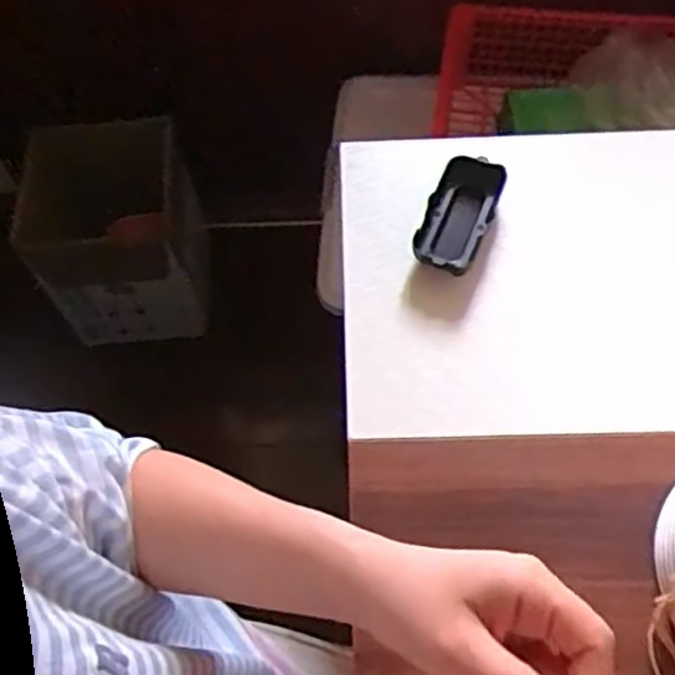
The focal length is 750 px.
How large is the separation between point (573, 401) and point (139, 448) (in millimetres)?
333

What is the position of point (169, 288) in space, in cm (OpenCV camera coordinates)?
(-27.4, -8.0, 121.5)

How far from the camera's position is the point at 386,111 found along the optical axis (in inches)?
47.02

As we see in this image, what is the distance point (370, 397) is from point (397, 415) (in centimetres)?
2.4

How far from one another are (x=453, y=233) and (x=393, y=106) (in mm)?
637

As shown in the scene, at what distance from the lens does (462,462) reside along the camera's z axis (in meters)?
0.532

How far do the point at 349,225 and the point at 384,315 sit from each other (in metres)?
0.094

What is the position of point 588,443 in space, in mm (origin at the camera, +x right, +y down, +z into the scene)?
(180, 76, 536)

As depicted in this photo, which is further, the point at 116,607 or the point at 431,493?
the point at 431,493

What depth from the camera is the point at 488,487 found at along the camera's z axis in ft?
1.717

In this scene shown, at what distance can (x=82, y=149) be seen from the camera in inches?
49.17

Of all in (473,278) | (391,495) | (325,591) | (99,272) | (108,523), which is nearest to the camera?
(325,591)

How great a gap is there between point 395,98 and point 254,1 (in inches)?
10.05

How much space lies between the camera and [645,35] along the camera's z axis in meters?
1.068

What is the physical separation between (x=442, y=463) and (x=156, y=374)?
944 millimetres

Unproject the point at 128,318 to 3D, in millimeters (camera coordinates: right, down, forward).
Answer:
(-361, -33, 1288)

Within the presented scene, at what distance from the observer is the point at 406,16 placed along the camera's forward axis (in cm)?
117.0

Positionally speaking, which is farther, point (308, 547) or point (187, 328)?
point (187, 328)

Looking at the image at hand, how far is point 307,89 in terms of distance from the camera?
126.0 cm

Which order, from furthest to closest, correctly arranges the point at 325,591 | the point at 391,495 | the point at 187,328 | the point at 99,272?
1. the point at 187,328
2. the point at 99,272
3. the point at 391,495
4. the point at 325,591

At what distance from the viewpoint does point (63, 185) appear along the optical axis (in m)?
1.315

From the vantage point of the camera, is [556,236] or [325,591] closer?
[325,591]

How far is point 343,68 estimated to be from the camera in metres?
1.231
